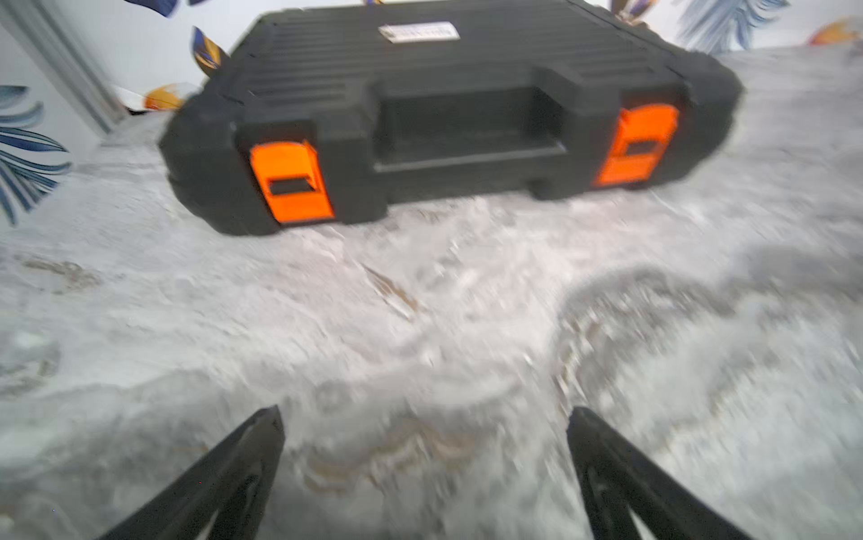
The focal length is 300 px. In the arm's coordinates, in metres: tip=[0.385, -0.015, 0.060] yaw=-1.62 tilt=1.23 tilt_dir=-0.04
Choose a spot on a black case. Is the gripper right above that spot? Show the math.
Black case: pixel (492, 111)
Spot straight below the gripper: (427, 462)
Gap right in the image: about 0.048 m
Gap up in the image: about 0.185 m
Image right, in the arm's axes = (cos(yaw), sin(yaw)) = (cos(-1.62), sin(-1.62)) = (-0.049, -0.999)
Image up, in the arm's axes = (-sin(yaw), cos(yaw)) = (0.999, -0.049)
Move = gap right * image right + gap up * image up = 0.048 * (-0.049, -0.999) + 0.185 * (0.999, -0.049) = (0.182, -0.057) m
New position = tip + move = (0.385, -0.015) + (0.182, -0.057) = (0.567, -0.072) m
Distance to move = sqrt(0.182^2 + (-0.057)^2) = 0.191 m
Lined up (within 0.02 m)? 0.191 >= 0.02, so no
